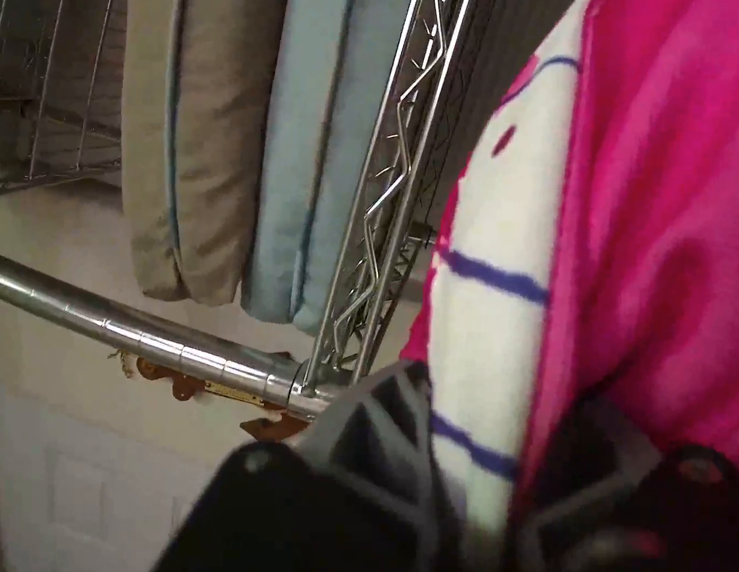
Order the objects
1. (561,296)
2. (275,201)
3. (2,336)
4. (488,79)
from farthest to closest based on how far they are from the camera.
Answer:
(2,336) > (488,79) > (275,201) > (561,296)

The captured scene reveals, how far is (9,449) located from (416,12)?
1.271 meters

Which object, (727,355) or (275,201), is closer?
(727,355)

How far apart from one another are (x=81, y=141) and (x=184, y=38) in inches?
21.26

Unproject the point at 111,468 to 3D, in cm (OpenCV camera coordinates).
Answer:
(-50.5, 35.7, 108.0)

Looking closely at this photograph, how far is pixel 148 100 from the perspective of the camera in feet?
1.074

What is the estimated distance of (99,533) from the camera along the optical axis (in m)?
1.151

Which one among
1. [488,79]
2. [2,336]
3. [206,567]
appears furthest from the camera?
[2,336]

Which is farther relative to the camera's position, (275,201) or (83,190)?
(83,190)

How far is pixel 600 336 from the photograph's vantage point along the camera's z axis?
0.295 feet

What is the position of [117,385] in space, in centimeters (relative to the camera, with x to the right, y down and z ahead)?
(-43.8, 17.4, 97.1)

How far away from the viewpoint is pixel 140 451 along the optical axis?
104.8cm

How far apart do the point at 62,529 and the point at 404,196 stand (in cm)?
127.8

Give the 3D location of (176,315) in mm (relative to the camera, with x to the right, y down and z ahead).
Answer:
(-308, 49, 890)

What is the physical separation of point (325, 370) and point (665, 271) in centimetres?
23.7

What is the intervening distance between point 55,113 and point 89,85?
0.228 ft

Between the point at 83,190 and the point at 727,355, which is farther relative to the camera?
the point at 83,190

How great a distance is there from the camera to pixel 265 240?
1.208 ft

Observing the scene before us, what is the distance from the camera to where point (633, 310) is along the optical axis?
0.087 meters

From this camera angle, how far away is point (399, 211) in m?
0.263

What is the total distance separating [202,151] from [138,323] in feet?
0.355

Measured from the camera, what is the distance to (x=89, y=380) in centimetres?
98.1

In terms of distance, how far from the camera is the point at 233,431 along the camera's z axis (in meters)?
0.953
